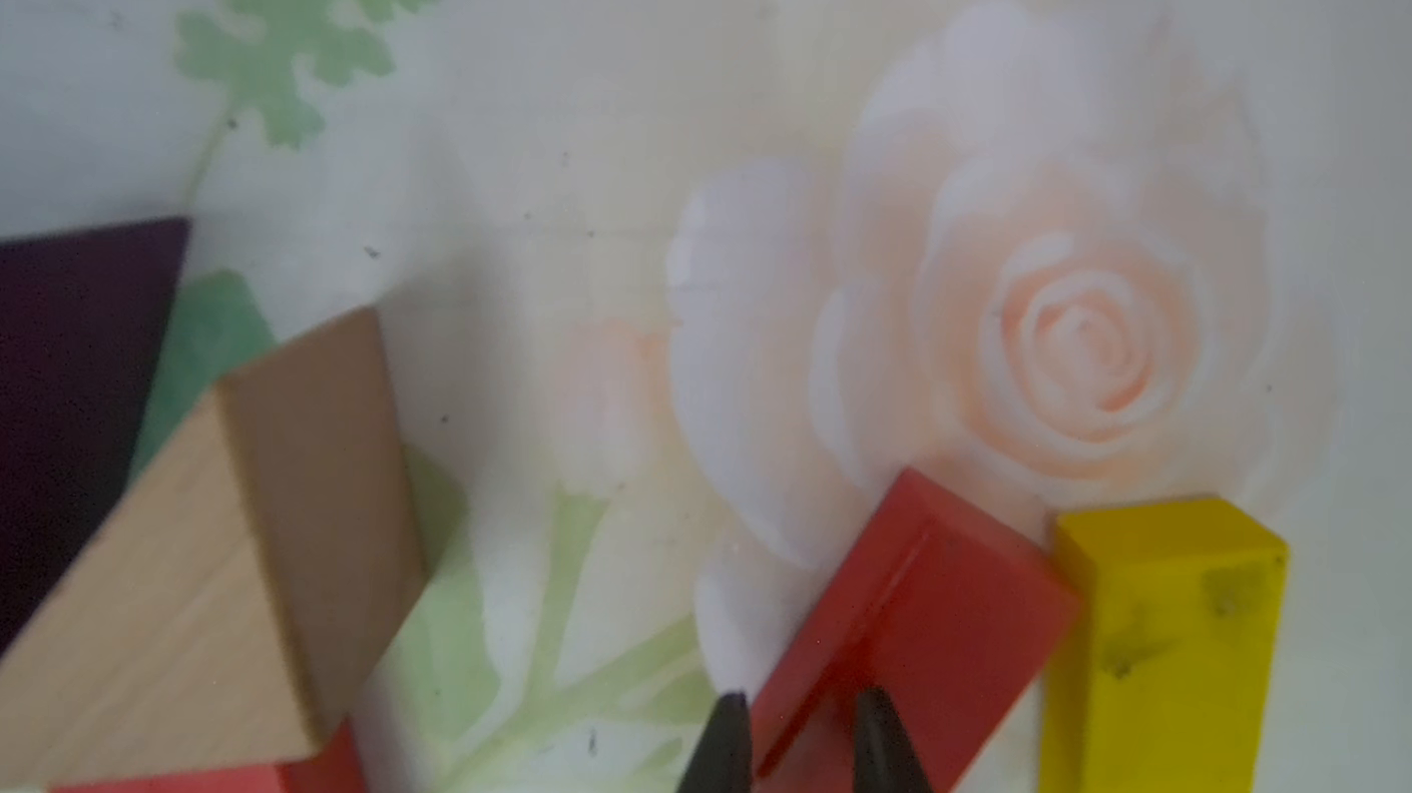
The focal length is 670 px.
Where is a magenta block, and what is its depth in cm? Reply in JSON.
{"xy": [12, 335], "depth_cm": 7.1}
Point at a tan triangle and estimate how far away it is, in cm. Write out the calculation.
Location: (206, 640)
Edge pixels: (107, 521), (350, 705)
Span in pixels = sqrt((350 - 107)^2 + (705 - 521)^2) = 305 px
Physical span: about 3.1 cm
Distance = focal length * physical span / span in pixels = 670 * 3.1 / 305 = 6.8 cm
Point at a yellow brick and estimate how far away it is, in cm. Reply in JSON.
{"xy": [1161, 669], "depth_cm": 10.1}
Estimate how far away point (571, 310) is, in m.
0.093
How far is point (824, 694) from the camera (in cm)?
9.4
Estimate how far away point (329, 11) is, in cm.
8.2
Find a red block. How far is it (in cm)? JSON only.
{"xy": [941, 619], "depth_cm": 9.5}
